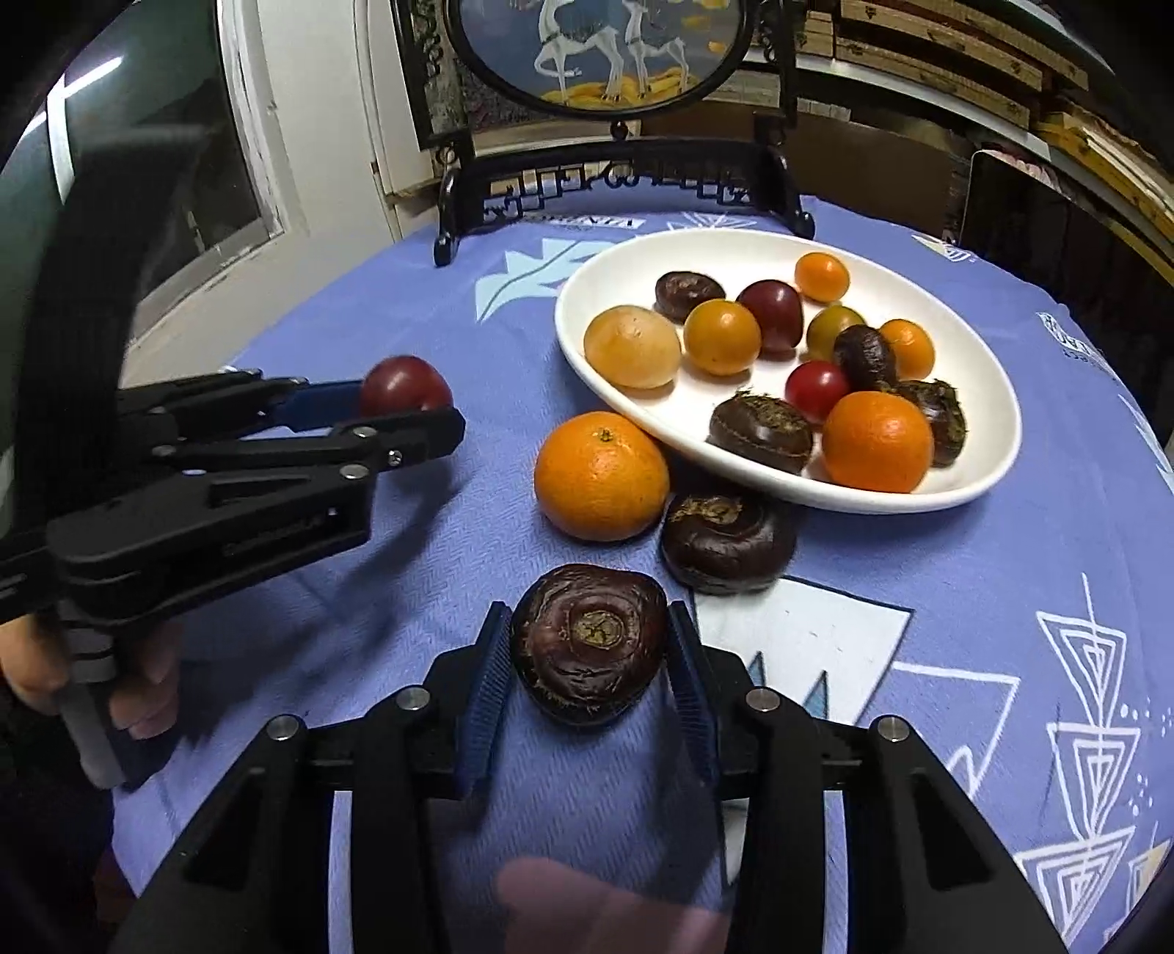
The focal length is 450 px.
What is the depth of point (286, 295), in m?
0.957
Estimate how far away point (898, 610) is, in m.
0.132
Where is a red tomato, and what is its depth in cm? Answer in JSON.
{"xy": [813, 389], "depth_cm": 16.6}
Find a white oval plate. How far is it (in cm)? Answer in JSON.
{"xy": [739, 256], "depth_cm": 27.7}
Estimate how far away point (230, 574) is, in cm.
7.3
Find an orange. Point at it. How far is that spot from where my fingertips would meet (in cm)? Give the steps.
Where the fingertips would meet: at (595, 623), depth ≈ 12.9 cm
Orange: at (601, 475), depth ≈ 14.1 cm
Forward = object depth − fingertip depth = 14.1 − 12.9 = 1.2 cm
Right of the fingertips ≈ 0.2 cm
Down from the fingertips ≈ -4.4 cm
Straight-line distance = √(forward² + right² + down²) = √(1.2² + 0.2² + (-4.4)²) = 4.6 cm
